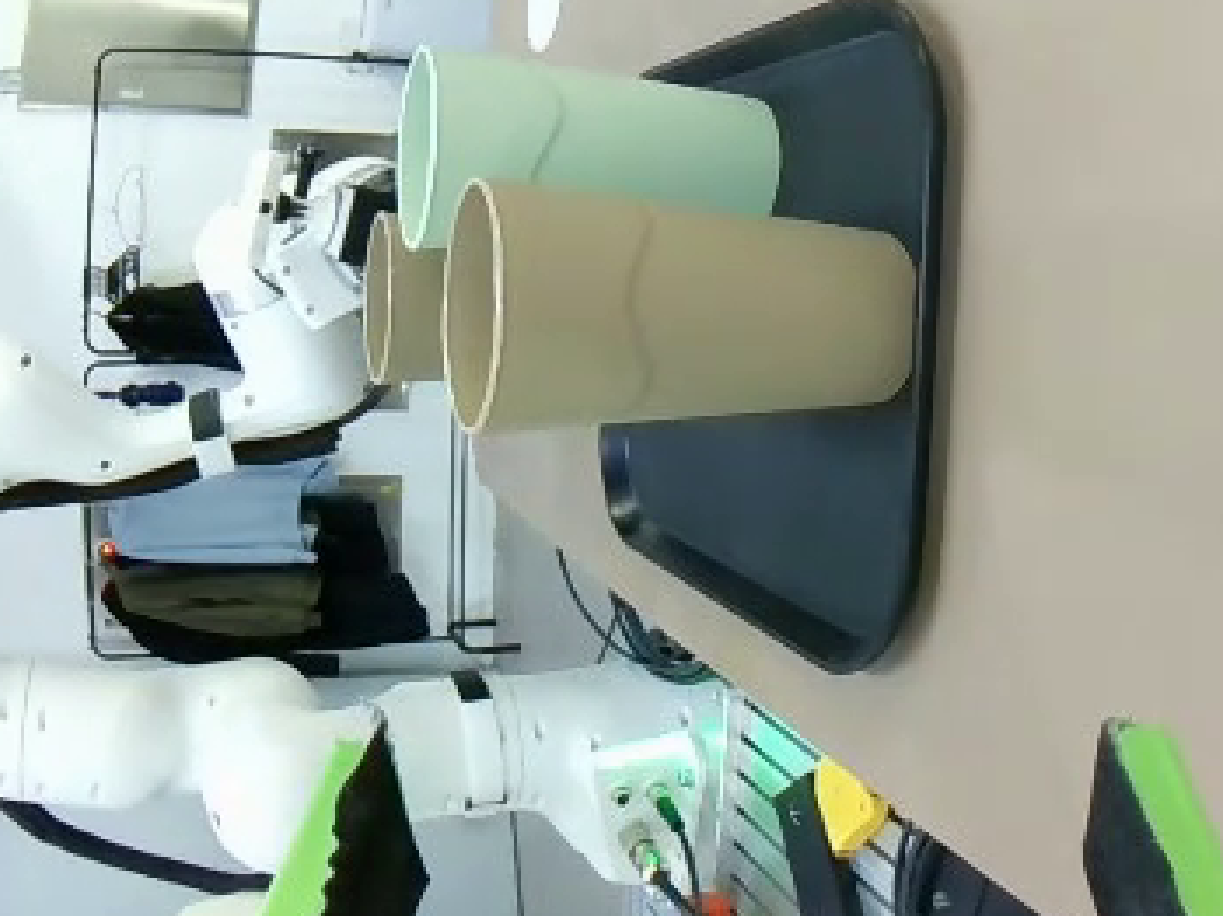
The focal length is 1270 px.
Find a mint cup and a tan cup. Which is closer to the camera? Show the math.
Mint cup: at (480, 120), depth ~ 48.3 cm
Tan cup: at (595, 305), depth ~ 39.1 cm
Compare the depths: 39.1 < 48.3
Closer: tan cup
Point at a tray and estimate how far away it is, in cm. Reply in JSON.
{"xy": [791, 515], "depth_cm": 54.4}
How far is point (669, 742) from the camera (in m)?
0.970
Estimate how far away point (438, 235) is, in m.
0.503
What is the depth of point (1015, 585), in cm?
40.5
